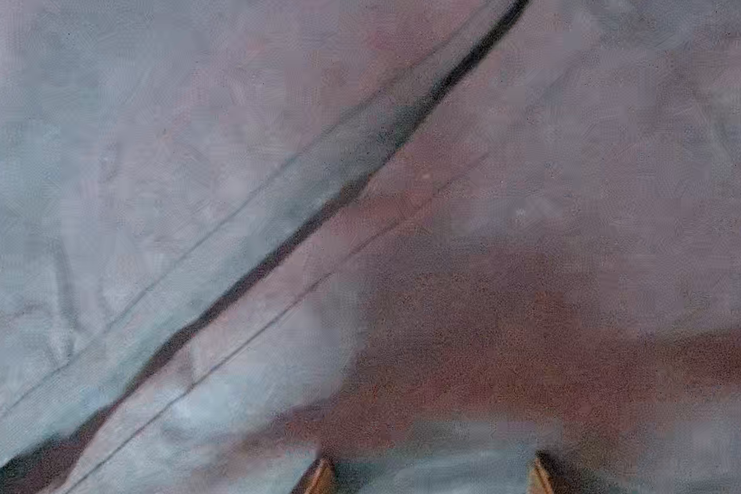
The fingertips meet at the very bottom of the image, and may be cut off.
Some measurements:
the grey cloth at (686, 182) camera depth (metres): 0.086
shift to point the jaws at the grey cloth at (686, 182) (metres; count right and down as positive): (+0.056, -0.064)
